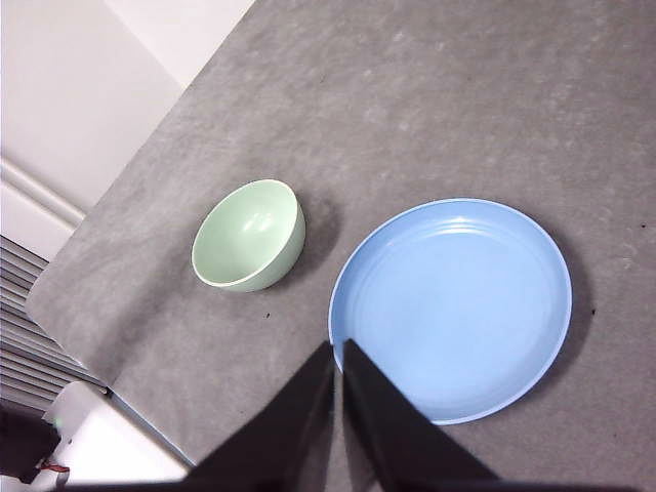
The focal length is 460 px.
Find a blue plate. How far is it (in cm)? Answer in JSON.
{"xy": [452, 296], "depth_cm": 39.8}
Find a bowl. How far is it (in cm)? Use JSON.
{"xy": [249, 241], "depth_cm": 56.7}
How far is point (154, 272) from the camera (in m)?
0.62
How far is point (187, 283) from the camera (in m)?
0.58
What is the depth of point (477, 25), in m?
0.58
